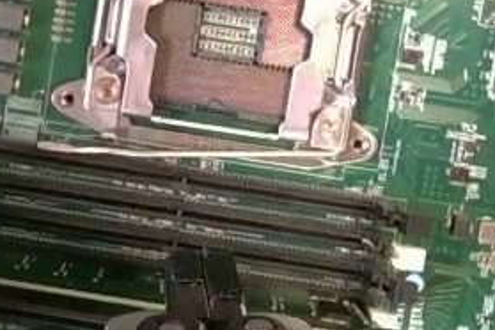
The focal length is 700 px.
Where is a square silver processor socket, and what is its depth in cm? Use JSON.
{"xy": [224, 32], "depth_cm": 21.8}
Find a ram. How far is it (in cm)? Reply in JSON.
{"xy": [80, 251], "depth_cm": 21.8}
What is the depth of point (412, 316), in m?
0.220
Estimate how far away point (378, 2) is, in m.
0.216
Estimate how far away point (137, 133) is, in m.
0.219
